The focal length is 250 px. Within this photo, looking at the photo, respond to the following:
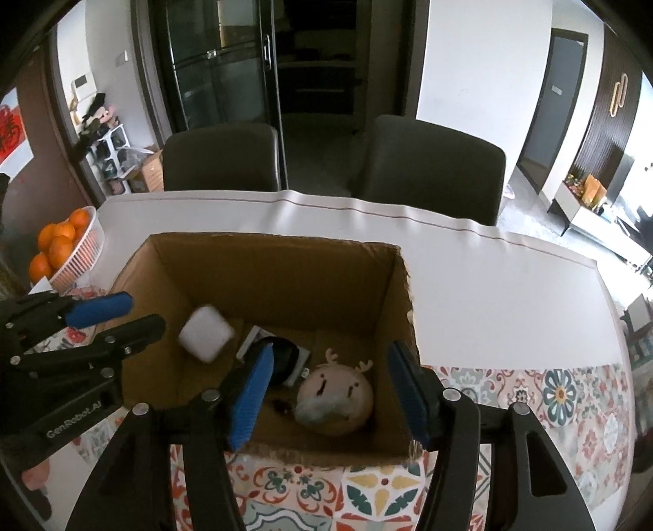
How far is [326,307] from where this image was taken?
9.76 inches

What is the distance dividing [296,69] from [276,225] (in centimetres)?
291.2

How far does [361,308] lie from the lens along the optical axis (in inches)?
9.54

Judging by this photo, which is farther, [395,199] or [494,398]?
[395,199]

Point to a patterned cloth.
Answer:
(530,400)

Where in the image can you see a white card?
(300, 367)

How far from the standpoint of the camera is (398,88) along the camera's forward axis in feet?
3.242

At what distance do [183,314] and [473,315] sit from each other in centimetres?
38.5

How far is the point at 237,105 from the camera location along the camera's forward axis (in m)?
1.120

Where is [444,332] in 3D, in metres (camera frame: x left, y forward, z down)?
(-0.150, 0.302, 0.067)

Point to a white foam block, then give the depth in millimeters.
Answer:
(206, 333), 219 millimeters

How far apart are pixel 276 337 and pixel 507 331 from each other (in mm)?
320

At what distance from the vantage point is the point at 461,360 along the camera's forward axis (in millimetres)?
277

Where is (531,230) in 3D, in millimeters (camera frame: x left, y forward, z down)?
(-1687, 1577, -425)

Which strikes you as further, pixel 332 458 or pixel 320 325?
pixel 320 325

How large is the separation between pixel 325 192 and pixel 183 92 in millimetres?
1209

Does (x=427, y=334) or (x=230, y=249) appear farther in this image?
(x=427, y=334)

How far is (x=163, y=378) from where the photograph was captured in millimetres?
220

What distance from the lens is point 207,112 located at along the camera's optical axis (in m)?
1.155

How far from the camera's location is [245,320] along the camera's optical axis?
29.2 cm

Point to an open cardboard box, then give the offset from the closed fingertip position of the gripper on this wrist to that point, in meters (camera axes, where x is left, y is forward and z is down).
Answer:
(269, 261), offset (0.051, 0.073, -0.053)
